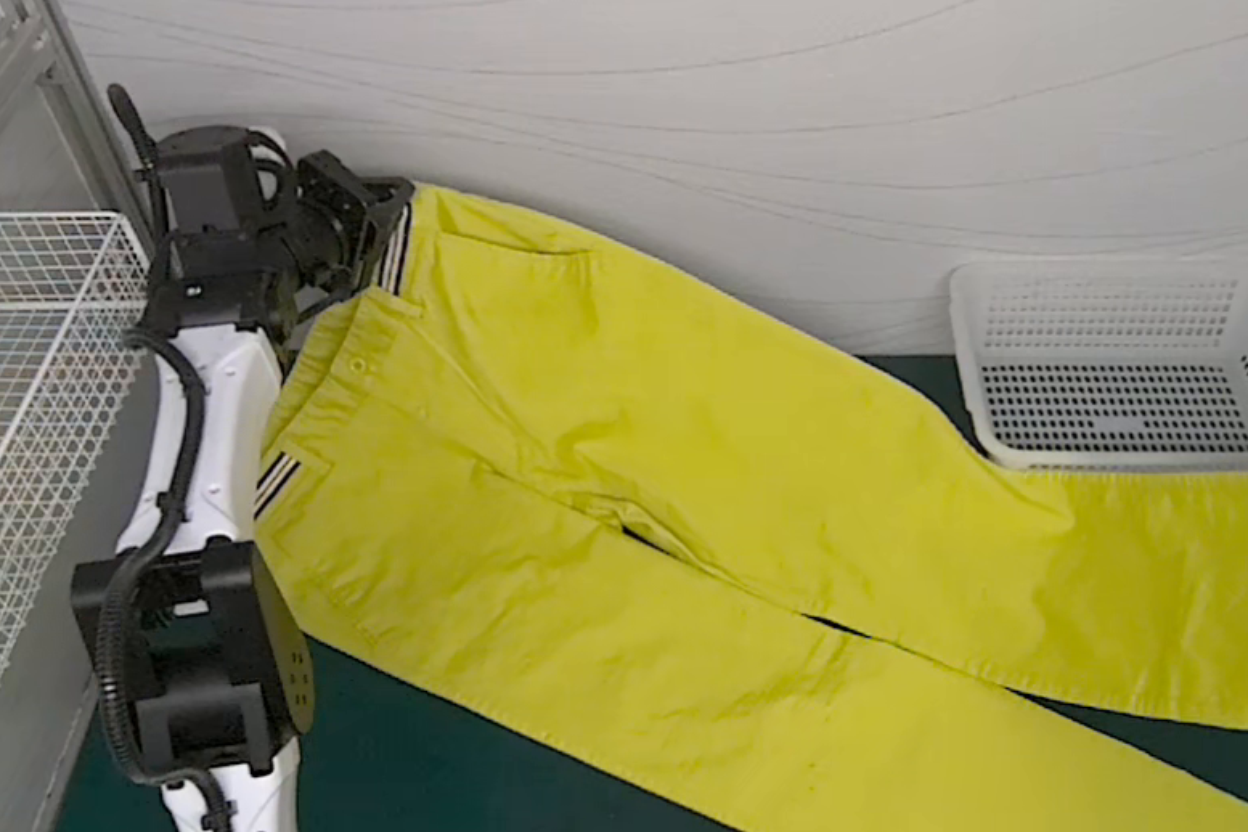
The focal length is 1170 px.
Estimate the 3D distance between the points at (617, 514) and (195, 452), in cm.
47.0
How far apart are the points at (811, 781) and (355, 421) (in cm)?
50.6
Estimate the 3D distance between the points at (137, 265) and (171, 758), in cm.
35.1
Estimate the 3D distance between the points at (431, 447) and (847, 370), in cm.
38.4
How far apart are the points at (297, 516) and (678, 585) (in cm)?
35.1
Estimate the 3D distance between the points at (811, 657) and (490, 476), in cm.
34.3
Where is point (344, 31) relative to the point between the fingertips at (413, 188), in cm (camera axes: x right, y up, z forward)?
-6.6, 13.9, 2.9
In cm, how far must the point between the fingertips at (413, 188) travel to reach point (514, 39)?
15.8
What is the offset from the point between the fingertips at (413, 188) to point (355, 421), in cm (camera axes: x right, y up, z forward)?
-7.5, -18.6, 9.0
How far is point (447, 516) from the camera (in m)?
1.097
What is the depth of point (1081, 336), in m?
1.222
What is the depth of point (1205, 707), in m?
0.821
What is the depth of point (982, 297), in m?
1.183
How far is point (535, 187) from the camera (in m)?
1.113
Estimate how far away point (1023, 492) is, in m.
1.049
